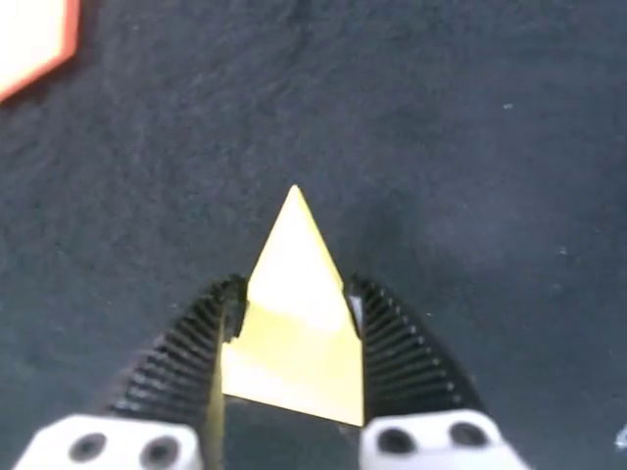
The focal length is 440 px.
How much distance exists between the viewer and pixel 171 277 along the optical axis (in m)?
0.166

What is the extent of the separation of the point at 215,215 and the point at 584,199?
0.418 ft

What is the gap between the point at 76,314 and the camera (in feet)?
0.571

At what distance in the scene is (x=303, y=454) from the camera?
21.2 cm

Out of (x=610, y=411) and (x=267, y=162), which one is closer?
(x=267, y=162)

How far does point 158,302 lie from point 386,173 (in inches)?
3.87

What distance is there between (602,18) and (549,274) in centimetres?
8.8

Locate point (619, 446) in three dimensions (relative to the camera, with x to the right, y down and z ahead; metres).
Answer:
(0.152, 0.106, 0.215)

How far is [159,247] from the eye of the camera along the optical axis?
0.160 m

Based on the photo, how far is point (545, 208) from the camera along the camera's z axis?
6.11 inches

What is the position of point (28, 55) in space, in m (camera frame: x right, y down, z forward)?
(-0.082, -0.051, 0.131)

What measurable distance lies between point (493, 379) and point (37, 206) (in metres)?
0.190

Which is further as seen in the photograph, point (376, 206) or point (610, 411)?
point (610, 411)

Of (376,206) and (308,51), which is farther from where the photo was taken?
(376,206)

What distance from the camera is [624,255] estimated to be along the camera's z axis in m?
0.164

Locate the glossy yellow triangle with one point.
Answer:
(293,333)

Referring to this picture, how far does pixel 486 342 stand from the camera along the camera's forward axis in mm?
182

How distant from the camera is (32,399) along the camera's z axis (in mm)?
196
